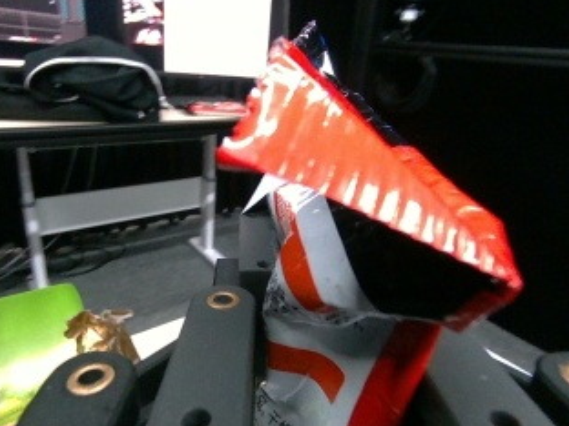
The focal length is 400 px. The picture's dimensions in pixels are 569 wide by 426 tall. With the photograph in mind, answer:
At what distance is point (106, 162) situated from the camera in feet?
5.379

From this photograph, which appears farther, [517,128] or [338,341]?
[517,128]

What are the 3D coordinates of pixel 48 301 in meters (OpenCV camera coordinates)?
(-0.123, 0.046, 0.198)

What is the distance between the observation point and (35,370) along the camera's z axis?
0.592 feet

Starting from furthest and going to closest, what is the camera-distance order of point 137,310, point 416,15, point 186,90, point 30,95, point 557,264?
1. point 186,90
2. point 137,310
3. point 416,15
4. point 557,264
5. point 30,95

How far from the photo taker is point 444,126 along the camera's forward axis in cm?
132.4

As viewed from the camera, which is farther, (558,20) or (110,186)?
(110,186)

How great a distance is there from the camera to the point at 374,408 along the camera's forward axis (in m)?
0.065

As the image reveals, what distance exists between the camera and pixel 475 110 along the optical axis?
1239mm

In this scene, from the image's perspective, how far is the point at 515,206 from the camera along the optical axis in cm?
119.3

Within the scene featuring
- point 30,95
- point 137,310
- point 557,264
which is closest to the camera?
point 30,95

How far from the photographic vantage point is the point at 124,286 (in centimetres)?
157.5

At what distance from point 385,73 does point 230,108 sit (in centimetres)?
57.6

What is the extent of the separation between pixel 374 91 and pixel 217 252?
3.330ft

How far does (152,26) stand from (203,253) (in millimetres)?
990

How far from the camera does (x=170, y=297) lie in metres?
1.548

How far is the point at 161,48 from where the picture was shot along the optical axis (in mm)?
1429

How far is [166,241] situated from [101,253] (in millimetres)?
314

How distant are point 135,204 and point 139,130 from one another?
2.298 feet

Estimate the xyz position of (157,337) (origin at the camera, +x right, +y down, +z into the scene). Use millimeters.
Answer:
(-147, 145, 449)

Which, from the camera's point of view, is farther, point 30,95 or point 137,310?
point 137,310

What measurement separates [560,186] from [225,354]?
4.200ft

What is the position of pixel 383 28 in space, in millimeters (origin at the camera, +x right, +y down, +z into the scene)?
(332, -625, 1356)
